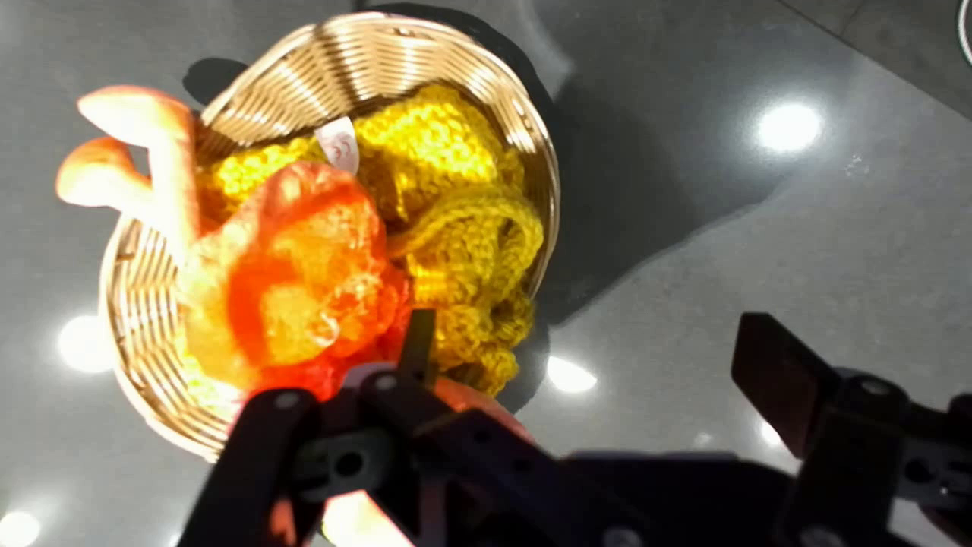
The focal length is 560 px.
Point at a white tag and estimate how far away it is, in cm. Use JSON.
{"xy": [336, 135], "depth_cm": 22.8}
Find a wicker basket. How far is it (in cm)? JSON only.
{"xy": [352, 61], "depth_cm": 24.2}
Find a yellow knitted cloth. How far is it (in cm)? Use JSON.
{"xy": [440, 173], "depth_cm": 22.2}
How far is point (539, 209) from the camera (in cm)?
24.7
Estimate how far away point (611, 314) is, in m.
0.31
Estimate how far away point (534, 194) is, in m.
0.25
